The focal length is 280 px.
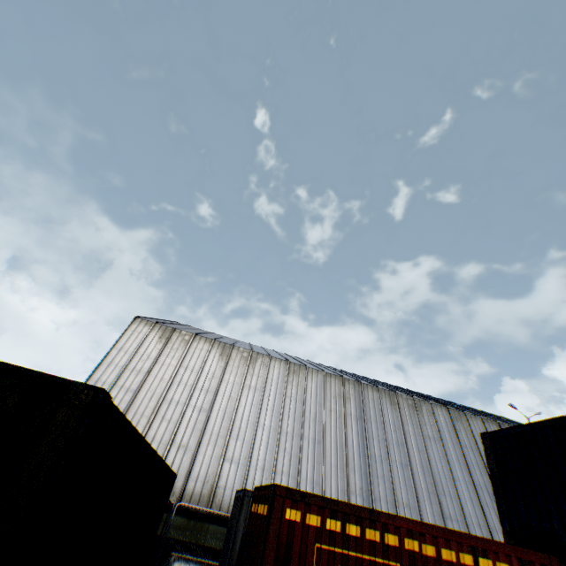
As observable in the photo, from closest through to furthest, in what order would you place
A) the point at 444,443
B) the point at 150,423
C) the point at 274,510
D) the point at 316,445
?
the point at 274,510 → the point at 150,423 → the point at 316,445 → the point at 444,443

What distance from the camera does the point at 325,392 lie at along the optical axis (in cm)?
2011

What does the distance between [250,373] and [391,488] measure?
35.2 feet

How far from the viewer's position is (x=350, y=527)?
6035mm

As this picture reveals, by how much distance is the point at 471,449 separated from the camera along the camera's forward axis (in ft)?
65.4

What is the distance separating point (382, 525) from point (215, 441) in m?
11.8

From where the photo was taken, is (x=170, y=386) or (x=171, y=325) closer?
(x=170, y=386)

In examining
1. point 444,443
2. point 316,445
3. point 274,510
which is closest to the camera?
point 274,510

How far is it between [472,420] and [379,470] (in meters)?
10.1

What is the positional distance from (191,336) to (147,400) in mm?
5156

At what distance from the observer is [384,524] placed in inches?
245

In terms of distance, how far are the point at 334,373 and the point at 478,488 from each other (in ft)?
36.4

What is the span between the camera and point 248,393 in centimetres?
1839

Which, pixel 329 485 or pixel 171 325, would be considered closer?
pixel 329 485

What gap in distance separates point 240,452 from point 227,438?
39.9 inches

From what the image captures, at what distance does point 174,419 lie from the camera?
631 inches

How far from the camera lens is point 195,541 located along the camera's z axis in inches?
500

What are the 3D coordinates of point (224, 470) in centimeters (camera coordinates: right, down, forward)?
(-309, 983, 1488)

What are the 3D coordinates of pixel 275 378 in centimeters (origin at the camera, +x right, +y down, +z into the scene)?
(-53, 666, 1983)

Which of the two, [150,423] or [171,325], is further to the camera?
[171,325]

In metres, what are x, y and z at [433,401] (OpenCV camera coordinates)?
(12.62, 9.88, 23.69)

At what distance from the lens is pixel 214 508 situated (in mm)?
13602

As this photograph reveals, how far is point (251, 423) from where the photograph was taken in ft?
56.0
